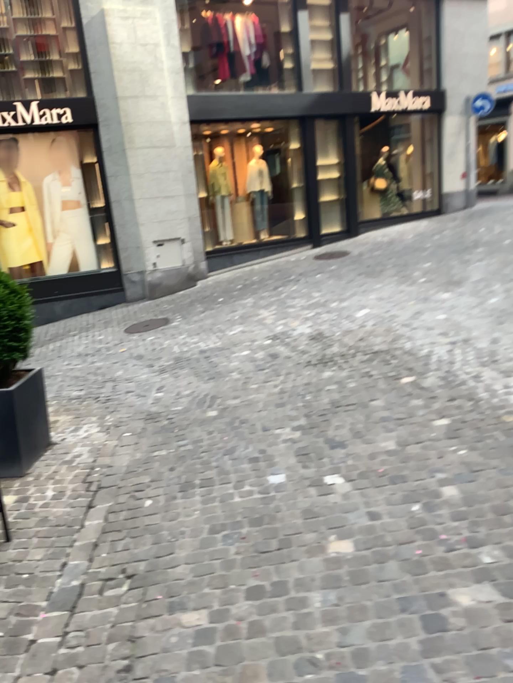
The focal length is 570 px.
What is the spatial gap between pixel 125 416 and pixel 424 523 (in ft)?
9.23

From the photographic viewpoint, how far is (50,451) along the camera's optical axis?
404cm

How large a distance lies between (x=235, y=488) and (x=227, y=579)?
2.59ft

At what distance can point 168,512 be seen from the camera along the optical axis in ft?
9.95

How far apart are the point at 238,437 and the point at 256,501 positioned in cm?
90

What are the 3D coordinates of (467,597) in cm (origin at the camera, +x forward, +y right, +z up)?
(204, 77, -95)

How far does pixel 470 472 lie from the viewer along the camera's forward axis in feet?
9.36

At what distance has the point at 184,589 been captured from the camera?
7.79 ft

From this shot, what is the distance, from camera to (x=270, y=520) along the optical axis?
109 inches

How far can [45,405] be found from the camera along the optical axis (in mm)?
4859

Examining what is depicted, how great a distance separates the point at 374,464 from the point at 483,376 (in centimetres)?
145

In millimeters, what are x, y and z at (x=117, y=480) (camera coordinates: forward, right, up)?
(3521, -858, -913)

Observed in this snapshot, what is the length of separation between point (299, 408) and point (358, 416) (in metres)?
0.50

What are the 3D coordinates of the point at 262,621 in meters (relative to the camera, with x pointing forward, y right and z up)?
(2.10, 0.02, -1.07)

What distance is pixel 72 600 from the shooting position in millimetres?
2438

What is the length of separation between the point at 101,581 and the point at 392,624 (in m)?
1.30

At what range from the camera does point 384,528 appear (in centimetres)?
253

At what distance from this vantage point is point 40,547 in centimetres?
286
